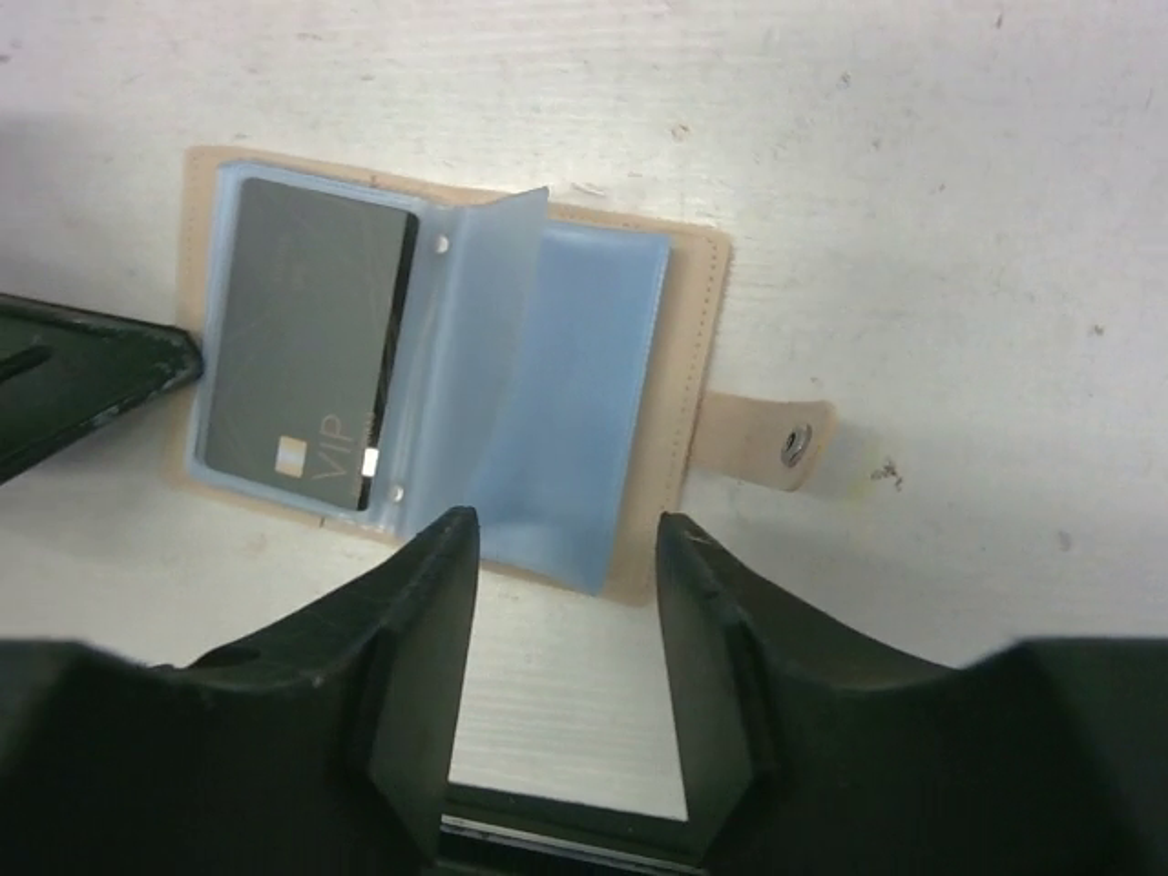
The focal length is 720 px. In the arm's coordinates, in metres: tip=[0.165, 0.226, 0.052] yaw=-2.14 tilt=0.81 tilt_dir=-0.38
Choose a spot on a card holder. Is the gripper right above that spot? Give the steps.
Card holder: at (524, 338)
Going straight down, the gripper lands at: (603, 489)
Gap right in the image ~ -0.022 m
Gap up in the image ~ 0.042 m
Image right, in the arm's axes = (cos(yaw), sin(yaw)) = (cos(-2.14), sin(-2.14)) = (-0.539, -0.842)
Image up, in the arm's axes = (-sin(yaw), cos(yaw)) = (0.842, -0.539)
Move = gap right * image right + gap up * image up = -0.022 * (-0.539, -0.842) + 0.042 * (0.842, -0.539) = (0.047, -0.004) m
Target = tip + move = (0.165, 0.226) + (0.047, -0.004) = (0.212, 0.222) m
Length of the move = sqrt(0.047**2 + (-0.004)**2) = 0.047 m
Lined up (within 0.02 m)? 0.047 >= 0.02, so no
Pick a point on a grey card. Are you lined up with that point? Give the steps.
Grey card: at (318, 278)
Going straight down, the gripper lands at: (603, 489)
Gap right in the image ~ -0.083 m
Gap up in the image ~ 0.059 m
Image right, in the arm's axes = (cos(yaw), sin(yaw)) = (cos(-2.14), sin(-2.14)) = (-0.539, -0.842)
Image up, in the arm's axes = (-sin(yaw), cos(yaw)) = (0.842, -0.539)
Move = gap right * image right + gap up * image up = -0.083 * (-0.539, -0.842) + 0.059 * (0.842, -0.539) = (0.094, 0.038) m
Target = tip + move = (0.165, 0.226) + (0.094, 0.038) = (0.259, 0.264) m
Length of the move = sqrt(0.094**2 + 0.038**2) = 0.101 m
Lined up (within 0.02 m)? 0.101 >= 0.02, so no
